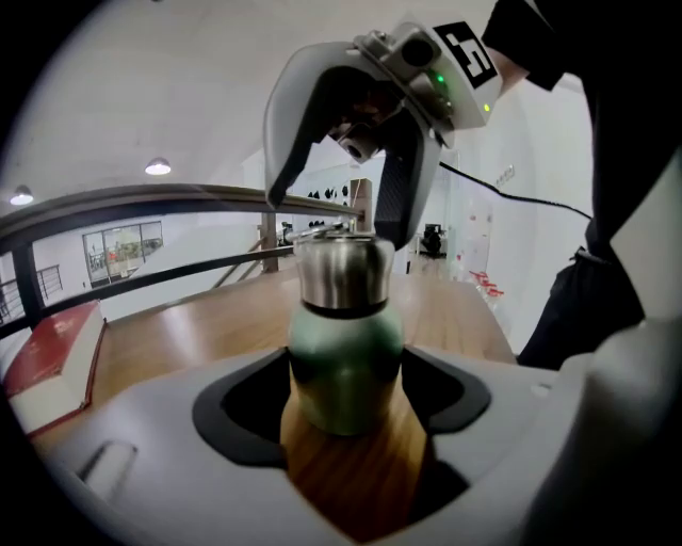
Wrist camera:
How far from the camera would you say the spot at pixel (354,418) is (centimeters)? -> about 7.7 cm
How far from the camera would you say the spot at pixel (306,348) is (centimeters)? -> about 7.0 cm
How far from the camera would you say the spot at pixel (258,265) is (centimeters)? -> about 201.5 cm
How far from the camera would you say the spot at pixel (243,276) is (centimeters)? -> about 182.7 cm
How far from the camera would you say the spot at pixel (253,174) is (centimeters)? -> about 245.2 cm
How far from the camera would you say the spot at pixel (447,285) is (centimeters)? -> about 37.2 cm
